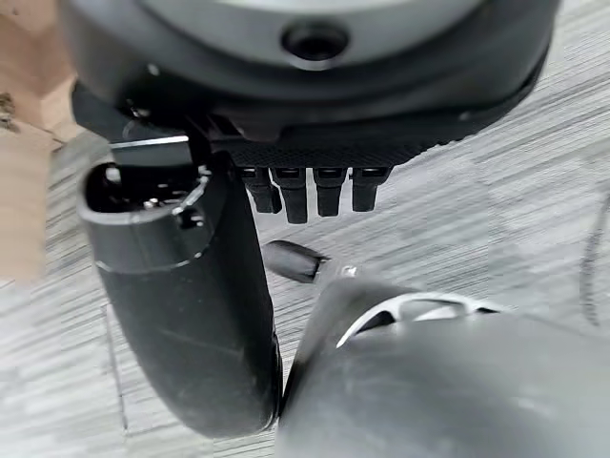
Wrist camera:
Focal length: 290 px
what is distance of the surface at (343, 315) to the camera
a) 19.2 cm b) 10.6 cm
b) 10.6 cm
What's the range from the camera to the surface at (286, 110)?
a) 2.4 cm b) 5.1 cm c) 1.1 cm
b) 5.1 cm
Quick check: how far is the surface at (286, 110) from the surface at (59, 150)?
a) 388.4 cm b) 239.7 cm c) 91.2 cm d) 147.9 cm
c) 91.2 cm
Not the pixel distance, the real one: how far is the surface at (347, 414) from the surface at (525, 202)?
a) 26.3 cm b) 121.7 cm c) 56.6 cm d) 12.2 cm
c) 56.6 cm
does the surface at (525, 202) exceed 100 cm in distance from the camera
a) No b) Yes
a) No
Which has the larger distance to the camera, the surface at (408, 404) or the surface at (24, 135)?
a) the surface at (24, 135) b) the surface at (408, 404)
a) the surface at (24, 135)
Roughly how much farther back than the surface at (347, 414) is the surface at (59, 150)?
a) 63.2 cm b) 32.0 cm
a) 63.2 cm
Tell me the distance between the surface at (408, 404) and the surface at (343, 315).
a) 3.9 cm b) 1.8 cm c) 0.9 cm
a) 3.9 cm
